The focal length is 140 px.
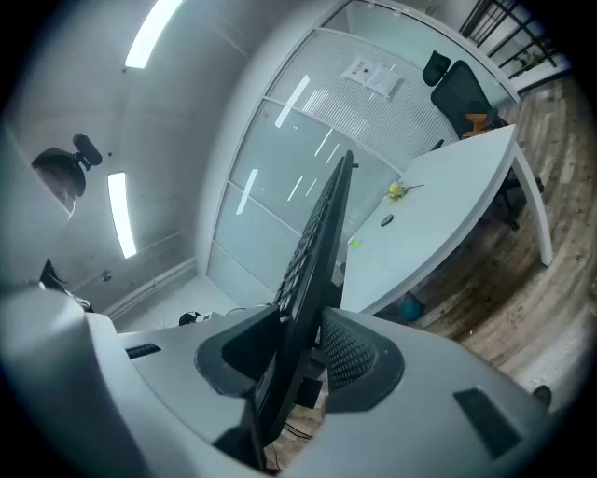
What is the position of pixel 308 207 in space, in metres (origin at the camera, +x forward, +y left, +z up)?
(1.430, -0.087, 0.314)

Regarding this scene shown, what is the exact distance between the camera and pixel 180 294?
2138 mm

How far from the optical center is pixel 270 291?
2069mm

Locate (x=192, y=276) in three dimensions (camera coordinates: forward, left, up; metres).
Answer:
(2.524, 2.275, -0.820)

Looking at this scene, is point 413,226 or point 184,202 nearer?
point 413,226

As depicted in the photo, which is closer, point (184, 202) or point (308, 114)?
point (308, 114)

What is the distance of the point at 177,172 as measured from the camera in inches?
69.72

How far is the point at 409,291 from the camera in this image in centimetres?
96.7

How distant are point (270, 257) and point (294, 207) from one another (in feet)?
2.461

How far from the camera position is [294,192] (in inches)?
55.92

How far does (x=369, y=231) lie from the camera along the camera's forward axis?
3.218ft

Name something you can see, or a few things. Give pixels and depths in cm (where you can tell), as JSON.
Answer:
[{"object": "keyboard", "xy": [313, 280], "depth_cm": 10.9}, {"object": "desk", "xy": [439, 216]}]

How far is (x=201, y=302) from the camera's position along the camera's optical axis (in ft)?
7.345

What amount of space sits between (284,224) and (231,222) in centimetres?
81.3

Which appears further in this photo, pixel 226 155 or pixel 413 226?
pixel 226 155

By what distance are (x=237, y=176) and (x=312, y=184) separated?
0.936m

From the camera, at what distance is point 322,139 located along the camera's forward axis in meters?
1.148

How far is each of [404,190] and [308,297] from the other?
3.162 ft
